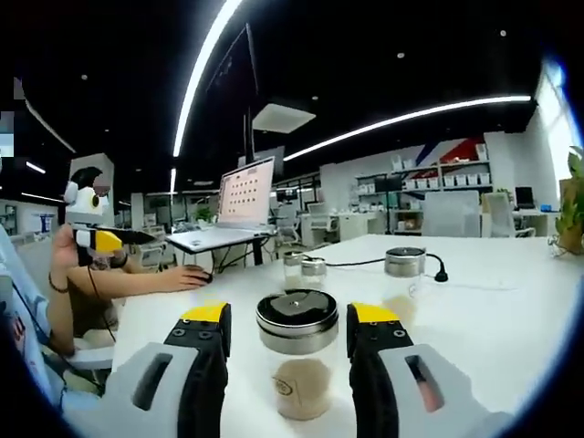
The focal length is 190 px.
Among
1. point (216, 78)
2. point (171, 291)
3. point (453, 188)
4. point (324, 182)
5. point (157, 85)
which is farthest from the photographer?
point (324, 182)

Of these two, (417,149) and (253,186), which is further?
(417,149)

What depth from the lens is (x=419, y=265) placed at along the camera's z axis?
186 millimetres

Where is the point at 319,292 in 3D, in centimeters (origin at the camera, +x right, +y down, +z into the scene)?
(2.1, 5.3, 13.0)

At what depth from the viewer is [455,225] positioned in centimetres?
94.4

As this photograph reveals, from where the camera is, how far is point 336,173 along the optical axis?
5720 millimetres

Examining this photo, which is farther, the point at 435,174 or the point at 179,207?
the point at 179,207

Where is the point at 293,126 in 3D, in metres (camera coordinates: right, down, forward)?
(0.063, -1.745, 3.372)

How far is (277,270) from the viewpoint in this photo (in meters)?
0.584

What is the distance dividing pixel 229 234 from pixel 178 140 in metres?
3.734

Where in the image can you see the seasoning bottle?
(297, 365)

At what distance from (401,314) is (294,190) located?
18.654 ft

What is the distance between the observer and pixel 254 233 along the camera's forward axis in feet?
1.877

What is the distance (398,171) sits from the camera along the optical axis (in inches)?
174.14

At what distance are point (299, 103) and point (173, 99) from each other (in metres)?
1.994

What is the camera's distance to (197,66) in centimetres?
136.7

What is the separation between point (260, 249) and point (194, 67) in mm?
2017

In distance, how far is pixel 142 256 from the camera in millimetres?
1974
